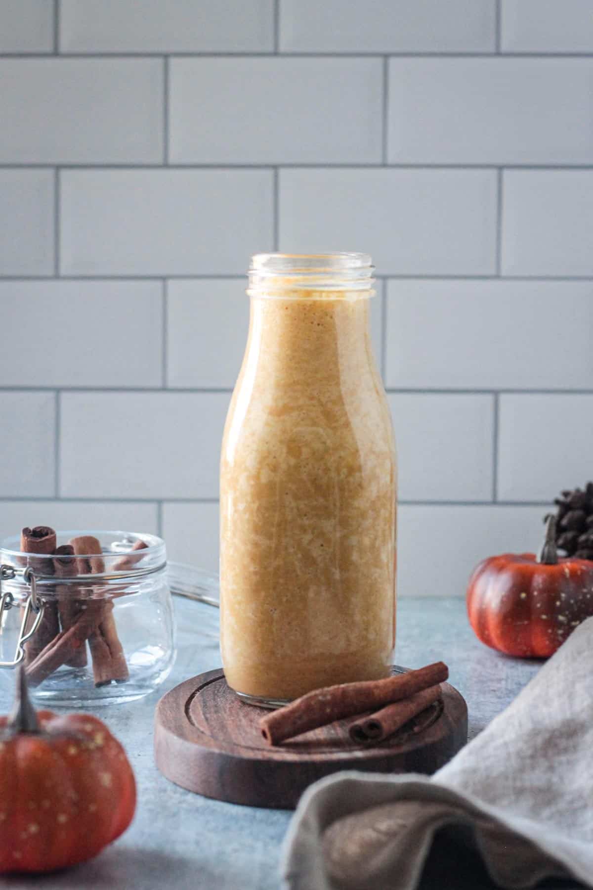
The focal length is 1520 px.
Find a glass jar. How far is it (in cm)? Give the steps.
Position in the image: (306, 489)
Edge pixels: (299, 695), (313, 257)
Span in pixels = √((313 − 299)² + (695 − 257)²) = 438 px
Actual span ≈ 17.3 cm
Distance from the camera = focal length × actual span / span in pixels = 1520 × 17.3 / 438 = 60.0 cm
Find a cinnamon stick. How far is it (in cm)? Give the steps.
Position in the image: (347, 702)
Edge pixels: (261, 729), (448, 670)
Span in pixels = √((448 − 261)² + (729 − 670)²) = 196 px
Actual span ≈ 7.4 cm
Distance from the camera = focal length × actual span / span in pixels = 1520 × 7.4 / 196 = 57.4 cm
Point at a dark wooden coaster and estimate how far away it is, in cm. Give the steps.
Position in the image: (283, 772)
Edge pixels: (154, 745), (461, 745)
Span in pixels = 461 − 154 = 307 px
Actual span ≈ 11.5 cm
Distance from the camera = focal length × actual span / span in pixels = 1520 × 11.5 / 307 = 56.9 cm
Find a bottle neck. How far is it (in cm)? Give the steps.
Position in the image: (309, 338)
Edge pixels: (248, 342), (369, 335)
Span in pixels = √((369 − 248)² + (342 − 335)²) = 121 px
Actual span ≈ 4.8 cm
Distance from the camera = focal length × actual span / span in pixels = 1520 × 4.8 / 121 = 60.3 cm
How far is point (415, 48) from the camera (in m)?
0.887
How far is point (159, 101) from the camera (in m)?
0.896
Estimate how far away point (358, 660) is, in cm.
60.5
